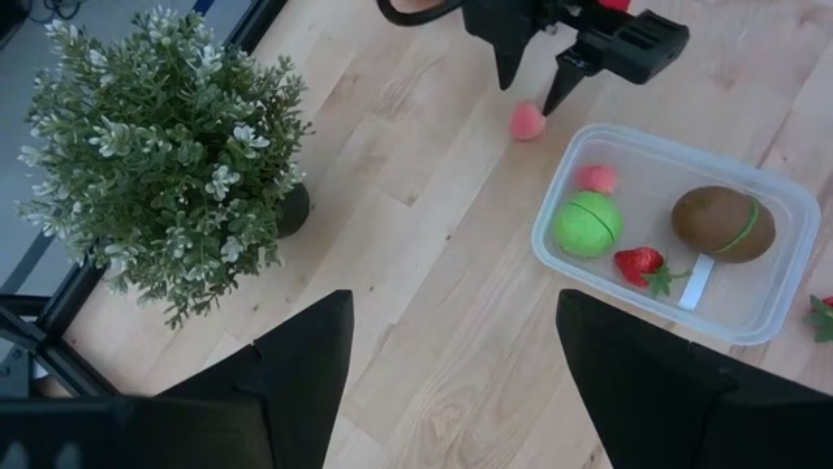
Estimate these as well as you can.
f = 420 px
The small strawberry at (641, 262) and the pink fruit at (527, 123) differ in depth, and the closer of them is the small strawberry.
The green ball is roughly 0.051 m across.
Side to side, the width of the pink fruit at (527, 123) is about 0.031 m.
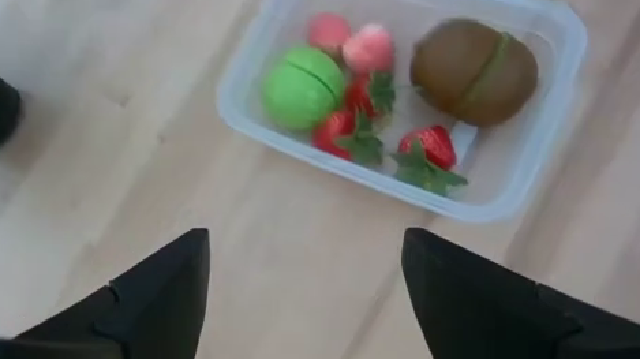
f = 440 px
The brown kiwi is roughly 0.063 m across.
